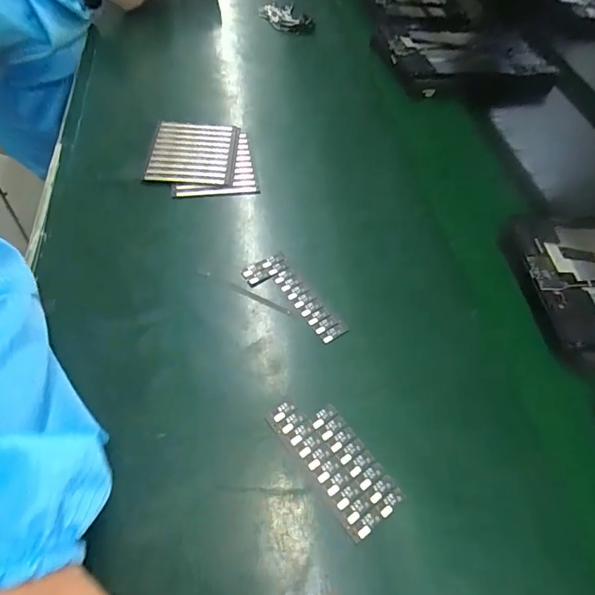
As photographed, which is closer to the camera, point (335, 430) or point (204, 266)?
point (335, 430)

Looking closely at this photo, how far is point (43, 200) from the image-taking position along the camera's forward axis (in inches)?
15.94

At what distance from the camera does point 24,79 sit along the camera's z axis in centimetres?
67.6

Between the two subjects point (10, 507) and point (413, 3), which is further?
point (413, 3)

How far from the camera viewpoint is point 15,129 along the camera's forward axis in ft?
2.470

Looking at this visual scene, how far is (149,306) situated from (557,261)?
0.368 meters

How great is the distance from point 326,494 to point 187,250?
0.237m

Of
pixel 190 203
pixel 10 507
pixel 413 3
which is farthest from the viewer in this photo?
pixel 413 3

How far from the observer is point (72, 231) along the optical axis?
394mm

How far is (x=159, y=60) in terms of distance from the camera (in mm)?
625

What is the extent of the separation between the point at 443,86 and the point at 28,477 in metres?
0.640

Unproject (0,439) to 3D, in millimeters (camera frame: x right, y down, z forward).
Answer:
(-145, 69, 209)

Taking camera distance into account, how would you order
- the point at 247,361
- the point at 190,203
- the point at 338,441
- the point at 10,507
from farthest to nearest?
the point at 190,203
the point at 247,361
the point at 338,441
the point at 10,507

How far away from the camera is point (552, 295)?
37.3cm

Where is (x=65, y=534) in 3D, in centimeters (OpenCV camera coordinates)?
(-11.7, 12.0, 21.7)

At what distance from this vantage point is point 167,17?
656 millimetres

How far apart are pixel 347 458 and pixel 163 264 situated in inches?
8.89

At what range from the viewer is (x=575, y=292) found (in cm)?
37.1

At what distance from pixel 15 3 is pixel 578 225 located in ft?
2.283

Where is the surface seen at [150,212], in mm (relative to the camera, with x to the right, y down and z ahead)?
(-143, -83, 419)

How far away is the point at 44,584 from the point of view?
0.202 metres

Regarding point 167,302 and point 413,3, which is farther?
point 413,3

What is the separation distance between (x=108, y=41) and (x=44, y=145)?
252mm
